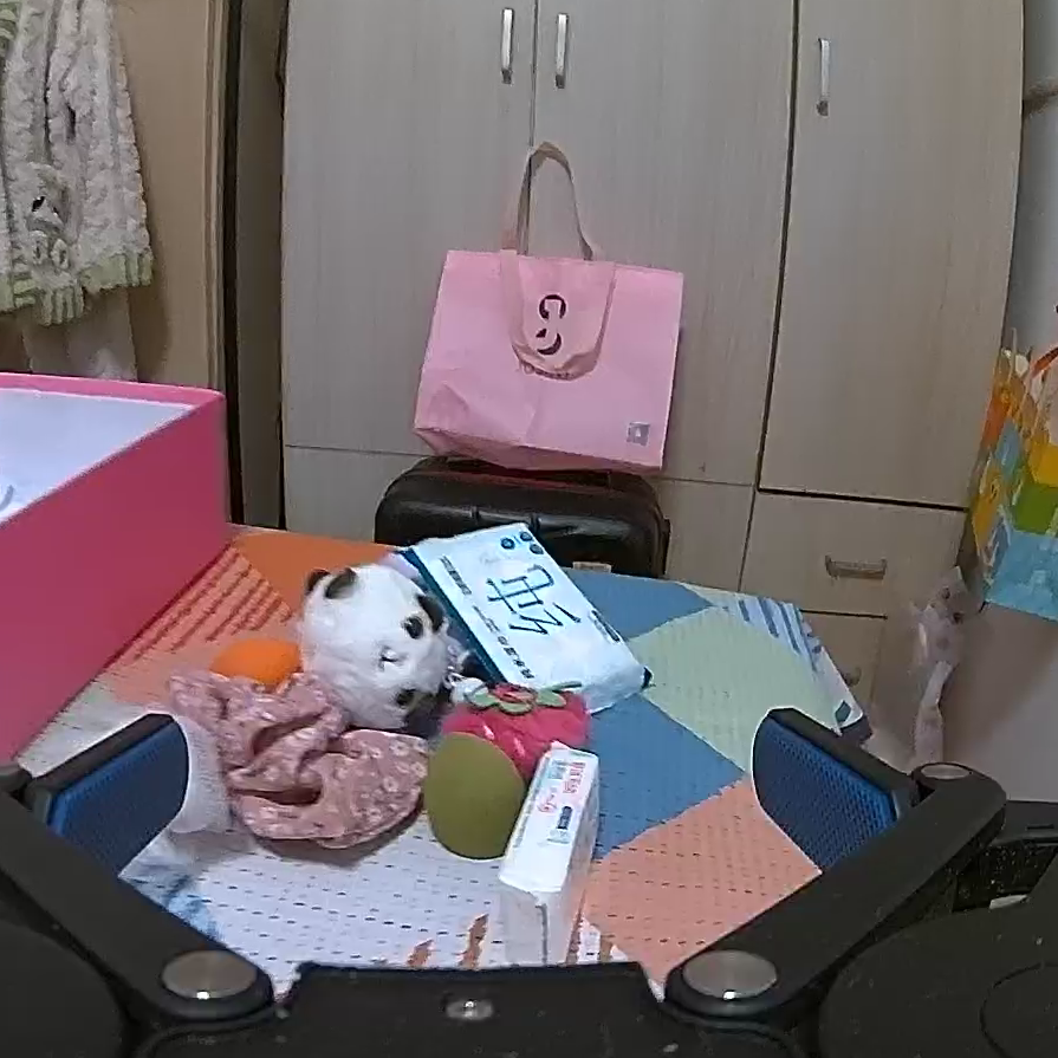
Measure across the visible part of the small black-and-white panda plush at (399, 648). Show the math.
Physical size ≈ 7.3 cm
Opposite edges: (300, 635), (457, 657)
Apparent size = √((457 − 300)² + (657 − 635)²) = 159 px
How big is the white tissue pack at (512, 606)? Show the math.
Physical size ≈ 11.9 cm
Opposite edges: (455, 537), (598, 710)
Apparent size = √((598 − 455)² + (710 − 537)²) = 224 px
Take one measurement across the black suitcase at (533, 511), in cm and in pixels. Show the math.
Physical size ≈ 36.0 cm
Opposite edges: (385, 493), (669, 528)
Apparent size = √((669 − 385)² + (528 − 493)²) = 286 px
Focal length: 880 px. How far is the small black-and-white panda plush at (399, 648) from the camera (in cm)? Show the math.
Distance from the camera = focal length × physical size / apparent size = 880 × 7.3 / 159 = 40.4 cm
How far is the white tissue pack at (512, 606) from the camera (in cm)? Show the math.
Distance from the camera = focal length × physical size / apparent size = 880 × 11.9 / 224 = 46.8 cm
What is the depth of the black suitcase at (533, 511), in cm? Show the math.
Distance from the camera = focal length × physical size / apparent size = 880 × 36.0 / 286 = 110.8 cm
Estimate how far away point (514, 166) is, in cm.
111.7
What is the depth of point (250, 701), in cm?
32.7
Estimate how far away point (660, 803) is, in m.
0.36
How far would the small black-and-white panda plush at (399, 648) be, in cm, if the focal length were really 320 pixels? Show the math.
Distance from the camera = focal length × physical size / apparent size = 320 × 7.3 / 159 = 14.7 cm
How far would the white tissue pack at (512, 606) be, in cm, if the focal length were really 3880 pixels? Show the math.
Distance from the camera = focal length × physical size / apparent size = 3880 × 11.9 / 224 = 206.1 cm
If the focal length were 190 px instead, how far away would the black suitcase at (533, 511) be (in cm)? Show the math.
Distance from the camera = focal length × physical size / apparent size = 190 × 36.0 / 286 = 23.9 cm
